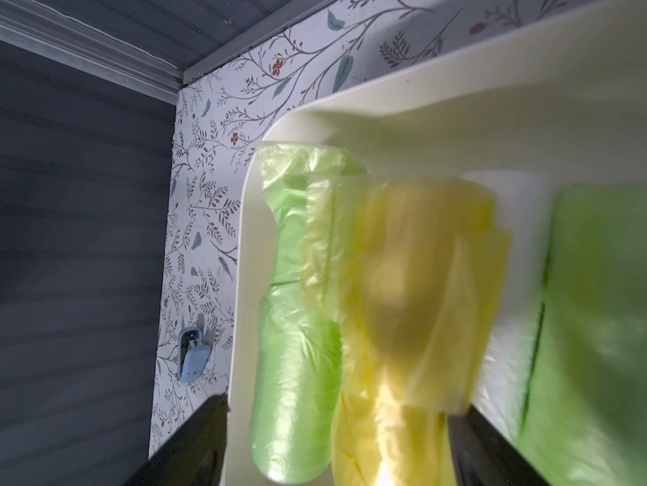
Starting your eye at the blurred yellow roll @ (410, 281) in the image and moving it to the green roll @ (296, 351), does your gaze move right or left?

Left.

If the arm swaps the places of the green roll @ (296, 351) and the blurred yellow roll @ (410, 281), which way does the green roll @ (296, 351) travel in the image, right or left?

Right.

